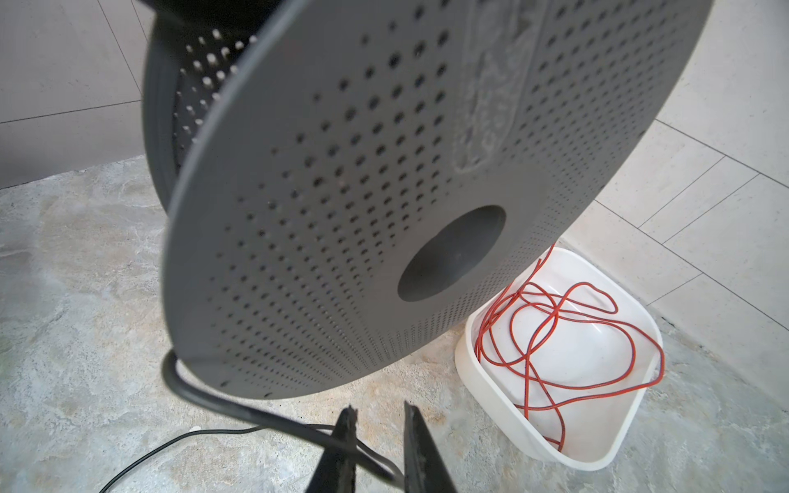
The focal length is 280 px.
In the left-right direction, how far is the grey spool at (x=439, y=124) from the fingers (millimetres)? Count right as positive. +13
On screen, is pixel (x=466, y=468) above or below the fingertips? below
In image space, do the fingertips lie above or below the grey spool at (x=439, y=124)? below
